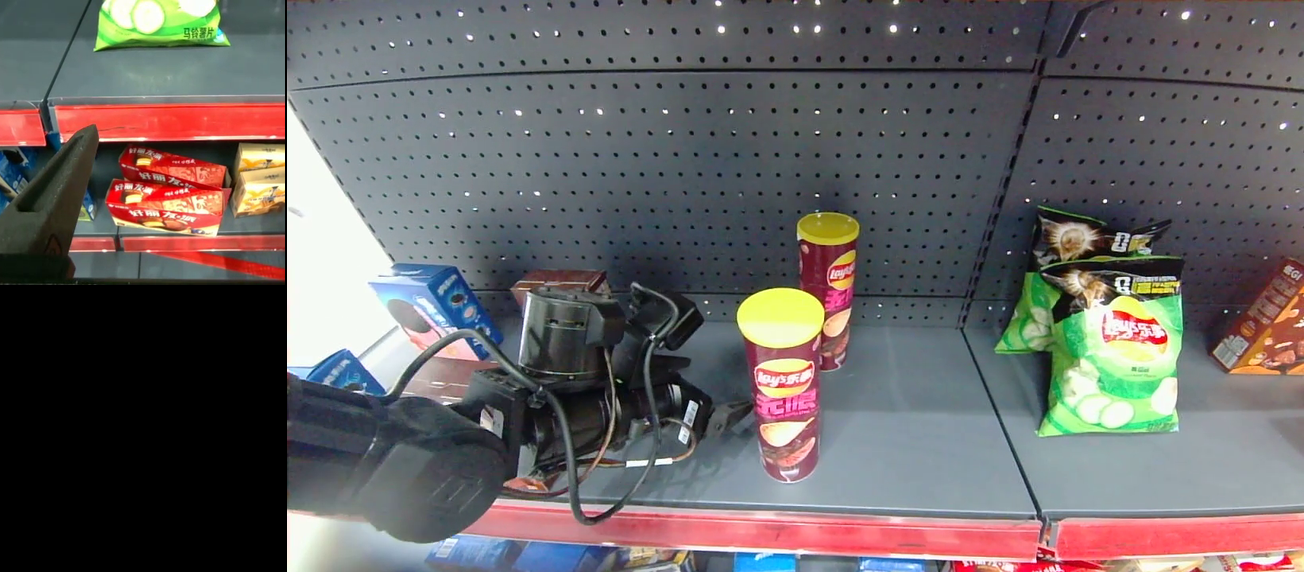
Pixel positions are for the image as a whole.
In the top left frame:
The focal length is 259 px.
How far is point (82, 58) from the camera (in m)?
0.32
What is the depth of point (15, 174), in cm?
61.8
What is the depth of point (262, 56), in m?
0.34
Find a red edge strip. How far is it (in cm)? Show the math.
Location: (245, 119)
Edge pixels: (244, 103), (244, 138)
Apparent size = 138 - 103 = 35 px
Physical size ≈ 4.3 cm
Depth = focal length · physical size / apparent size = 259 · 4.3 / 35 = 31.8 cm
